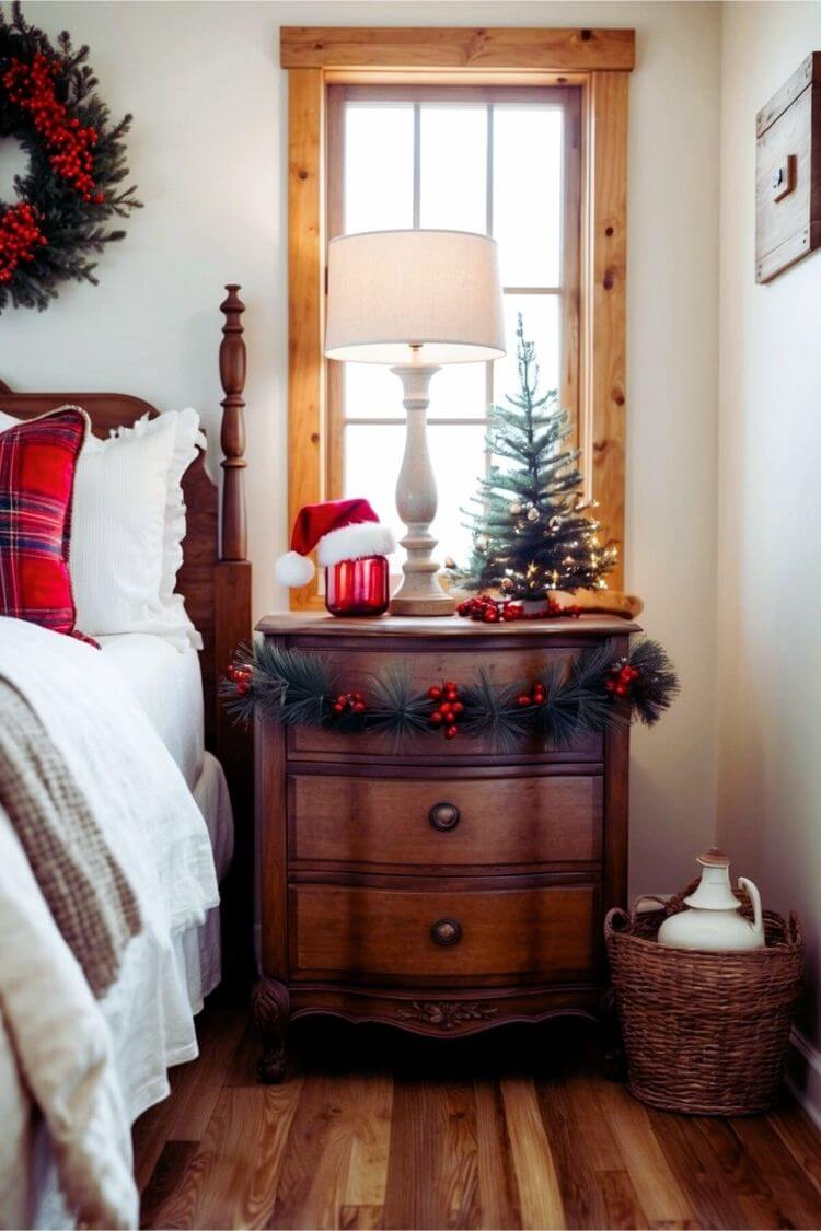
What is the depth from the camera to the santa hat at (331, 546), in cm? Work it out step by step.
Edges: (275, 573), (394, 535)
Physical size across the view ~ 25.2 cm
Size in pixels = sqrt((394 - 275)**2 + (573 - 535)**2) = 125 px
Focal length ~ 1210 px
Depth = focal length * physical size / size in pixels = 1210 * 25.2 / 125 = 243.9 cm
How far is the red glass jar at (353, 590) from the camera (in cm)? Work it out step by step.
Edges: (325, 587), (389, 587)
Physical size across the view ~ 12.6 cm
Size in pixels = 389 - 325 = 64 px
Depth = focal length * physical size / size in pixels = 1210 * 12.6 / 64 = 238.2 cm
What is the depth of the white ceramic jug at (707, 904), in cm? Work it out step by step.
Edges: (657, 934), (765, 934)
Physical size across the view ~ 19.1 cm
Size in pixels = 765 - 657 = 108 px
Depth = focal length * physical size / size in pixels = 1210 * 19.1 / 108 = 214.0 cm
